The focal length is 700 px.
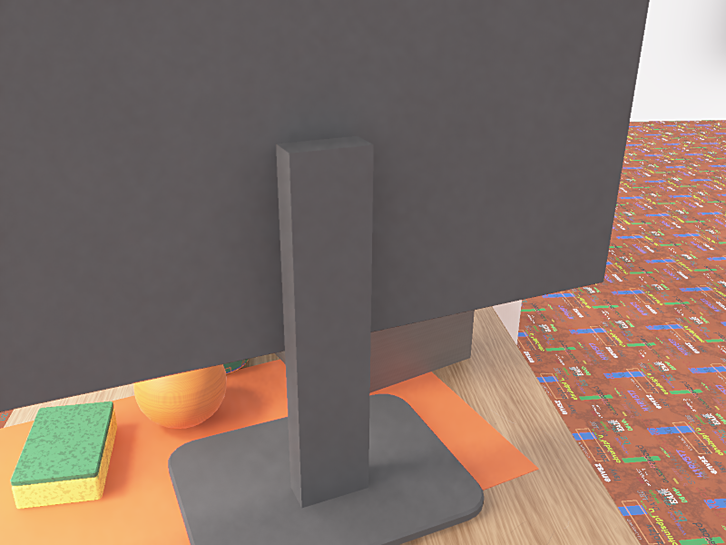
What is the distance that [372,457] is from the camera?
57.8cm

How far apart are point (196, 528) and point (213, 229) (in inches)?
8.76

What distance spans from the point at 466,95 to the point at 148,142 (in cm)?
21.3

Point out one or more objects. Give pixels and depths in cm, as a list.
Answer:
- sponge (65,455): 54.9 cm

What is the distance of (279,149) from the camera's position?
16.94 inches

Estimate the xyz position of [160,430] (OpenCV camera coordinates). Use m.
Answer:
(-0.181, 0.140, 0.625)

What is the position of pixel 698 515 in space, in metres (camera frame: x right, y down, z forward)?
(0.738, 0.535, 1.543)

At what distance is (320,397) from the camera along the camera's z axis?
492 mm

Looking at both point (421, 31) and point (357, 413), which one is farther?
point (357, 413)

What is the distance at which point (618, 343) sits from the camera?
87.77 inches

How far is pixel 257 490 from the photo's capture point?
54.1 centimetres

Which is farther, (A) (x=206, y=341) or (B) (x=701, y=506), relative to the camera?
(B) (x=701, y=506)

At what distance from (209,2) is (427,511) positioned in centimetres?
37.8

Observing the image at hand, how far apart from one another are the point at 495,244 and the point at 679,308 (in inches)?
85.56

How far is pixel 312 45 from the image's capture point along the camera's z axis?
422mm

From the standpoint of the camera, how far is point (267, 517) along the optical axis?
515mm

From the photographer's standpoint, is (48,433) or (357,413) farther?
(48,433)

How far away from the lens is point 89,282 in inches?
16.52
